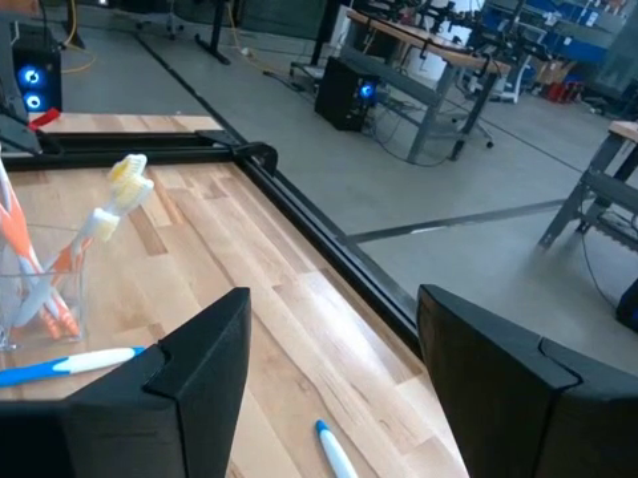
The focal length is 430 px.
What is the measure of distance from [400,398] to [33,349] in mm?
321

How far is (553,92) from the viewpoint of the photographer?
5.684 m

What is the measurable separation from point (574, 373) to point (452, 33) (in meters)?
4.050

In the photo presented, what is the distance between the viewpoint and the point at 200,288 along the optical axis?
45.2cm

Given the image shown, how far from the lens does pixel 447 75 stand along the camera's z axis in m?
3.198

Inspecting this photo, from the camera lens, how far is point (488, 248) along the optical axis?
2.623 meters

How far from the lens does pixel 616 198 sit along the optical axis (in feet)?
8.312

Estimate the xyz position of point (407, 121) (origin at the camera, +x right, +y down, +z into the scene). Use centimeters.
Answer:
(78.6, -105.5, 389.2)

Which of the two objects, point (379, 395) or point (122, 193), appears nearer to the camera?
point (122, 193)

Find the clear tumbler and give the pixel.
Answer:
(4,299)

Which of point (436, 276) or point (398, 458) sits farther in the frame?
point (436, 276)

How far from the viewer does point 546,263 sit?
8.741 feet

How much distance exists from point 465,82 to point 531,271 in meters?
2.084

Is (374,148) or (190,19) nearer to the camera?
(374,148)

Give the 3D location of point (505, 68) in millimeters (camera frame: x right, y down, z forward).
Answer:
(1450, -1332, 3393)

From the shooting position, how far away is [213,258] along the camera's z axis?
1.638ft

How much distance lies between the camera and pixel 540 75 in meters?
5.517

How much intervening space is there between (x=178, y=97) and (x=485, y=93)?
241.3cm
